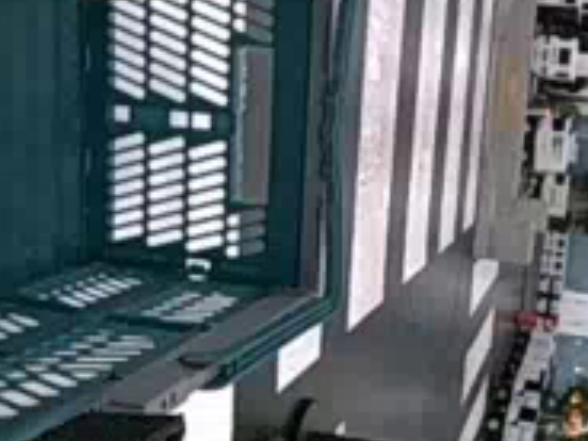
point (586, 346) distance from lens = 1420 cm
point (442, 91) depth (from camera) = 445 cm
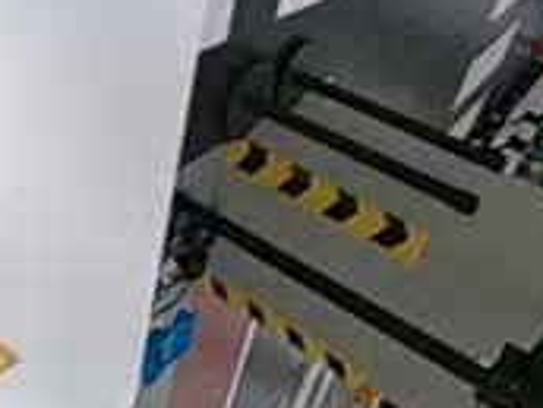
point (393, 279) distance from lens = 244 cm
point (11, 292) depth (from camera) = 48 cm
